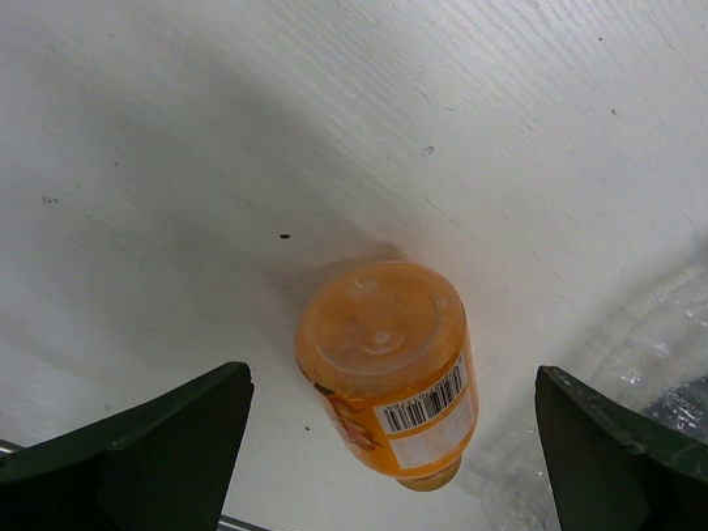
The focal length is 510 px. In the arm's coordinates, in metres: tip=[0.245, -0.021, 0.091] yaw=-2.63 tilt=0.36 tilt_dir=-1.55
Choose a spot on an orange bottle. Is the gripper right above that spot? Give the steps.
Orange bottle: at (382, 336)
Spot straight below the gripper: (372, 296)
Error right in the picture ≈ 0.001 m
Error up in the picture ≈ -0.008 m
Picture right, in the arm's axes = (cos(yaw), sin(yaw)) = (cos(-2.63), sin(-2.63)) = (-0.872, -0.490)
Picture up, in the arm's axes = (-sin(yaw), cos(yaw)) = (0.490, -0.872)
Move = error right × picture right + error up × picture up = 0.001 × (-0.872, -0.490) + (-0.008) × (0.490, -0.872) = (-0.005, 0.006) m
Goal = tip + move = (0.245, -0.021) + (-0.005, 0.006) = (0.240, -0.015) m
Distance to move = √((-0.005)² + 0.006²) = 0.008 m
Lined up (within 0.02 m)? 0.008 < 0.02, so yes
